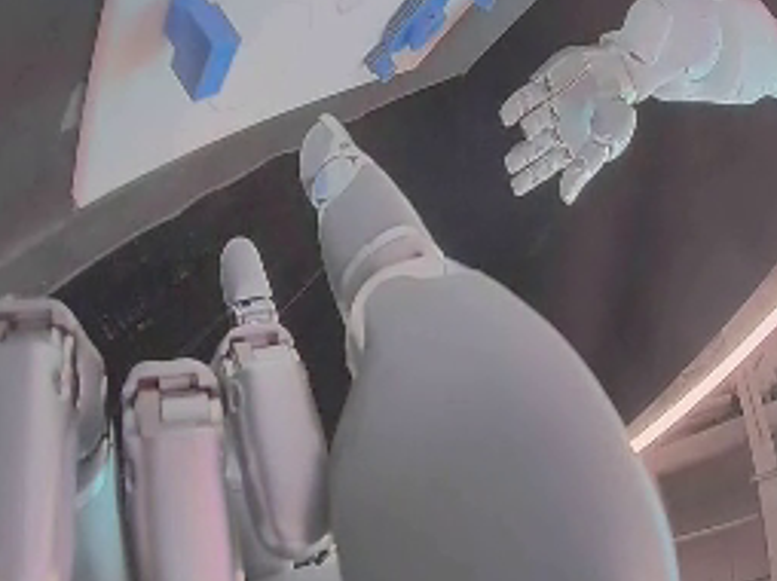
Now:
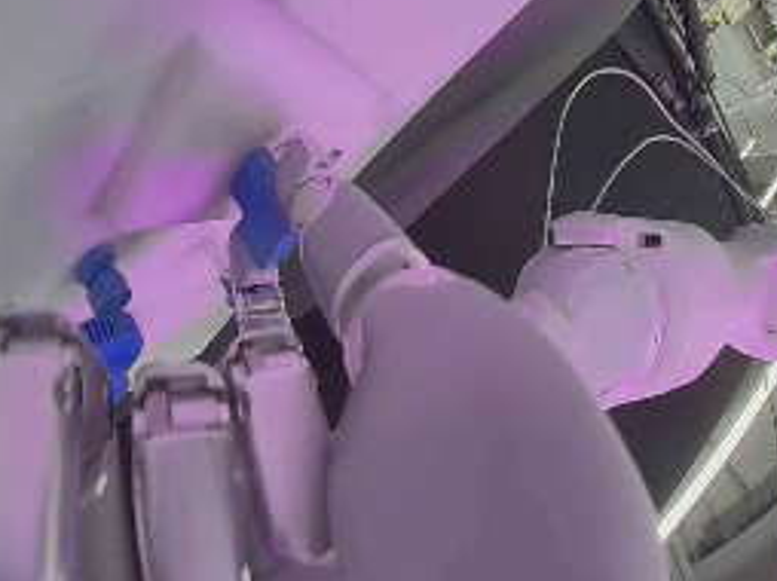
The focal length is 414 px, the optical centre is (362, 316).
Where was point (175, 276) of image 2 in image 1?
out of view
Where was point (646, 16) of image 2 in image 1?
out of view
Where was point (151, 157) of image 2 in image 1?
out of view
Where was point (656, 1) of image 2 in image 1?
out of view
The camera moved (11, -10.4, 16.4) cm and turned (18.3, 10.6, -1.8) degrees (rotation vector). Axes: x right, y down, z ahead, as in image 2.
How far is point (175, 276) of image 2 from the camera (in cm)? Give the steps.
Same point in image 1: out of view, so can't triangulate
Depth by eye ≈ 18.1 cm
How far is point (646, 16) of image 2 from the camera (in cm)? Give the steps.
Same point in image 1: out of view, so can't triangulate
Depth by eye ≈ 51.4 cm
